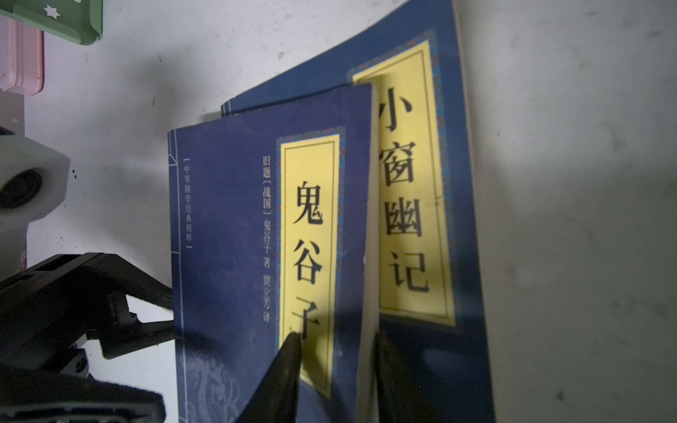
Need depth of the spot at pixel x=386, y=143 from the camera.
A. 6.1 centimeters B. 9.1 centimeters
B. 9.1 centimeters
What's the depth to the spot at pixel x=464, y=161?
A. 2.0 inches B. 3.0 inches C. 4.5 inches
B. 3.0 inches
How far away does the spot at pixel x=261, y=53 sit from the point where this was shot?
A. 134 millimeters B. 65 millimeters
A. 134 millimeters
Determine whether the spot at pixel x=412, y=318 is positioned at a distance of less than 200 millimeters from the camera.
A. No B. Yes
B. Yes
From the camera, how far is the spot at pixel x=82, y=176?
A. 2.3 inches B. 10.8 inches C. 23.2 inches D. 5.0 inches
B. 10.8 inches
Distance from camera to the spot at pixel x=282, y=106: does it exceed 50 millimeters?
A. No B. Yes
B. Yes
